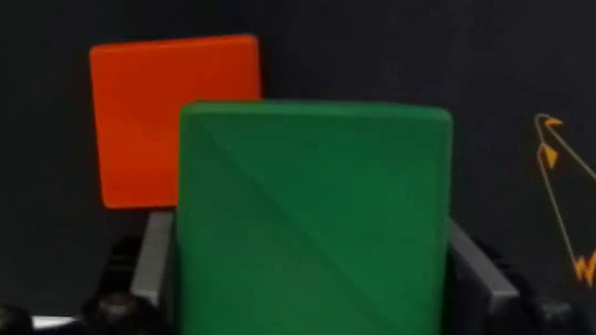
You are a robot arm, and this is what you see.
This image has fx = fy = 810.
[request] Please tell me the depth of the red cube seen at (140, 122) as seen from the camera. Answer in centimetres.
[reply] approximately 23.6 centimetres
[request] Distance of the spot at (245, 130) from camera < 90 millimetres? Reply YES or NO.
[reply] NO
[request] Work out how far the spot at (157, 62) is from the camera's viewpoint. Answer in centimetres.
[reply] approximately 23.0 centimetres
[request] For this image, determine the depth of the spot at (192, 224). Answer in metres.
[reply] approximately 0.156 metres
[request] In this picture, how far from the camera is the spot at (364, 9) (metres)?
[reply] approximately 0.284 metres
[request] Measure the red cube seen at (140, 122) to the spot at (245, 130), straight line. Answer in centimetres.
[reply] approximately 9.0 centimetres
